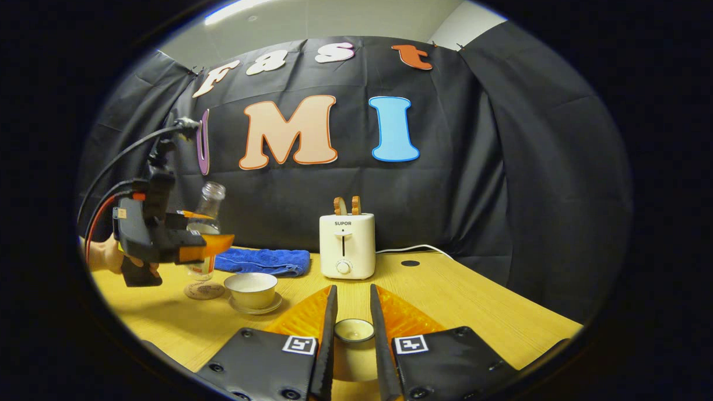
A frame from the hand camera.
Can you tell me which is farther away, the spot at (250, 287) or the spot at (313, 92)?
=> The spot at (313, 92) is more distant.
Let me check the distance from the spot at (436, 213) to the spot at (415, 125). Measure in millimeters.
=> Best guess: 385 mm.
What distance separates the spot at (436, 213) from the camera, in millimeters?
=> Estimated at 621 mm.
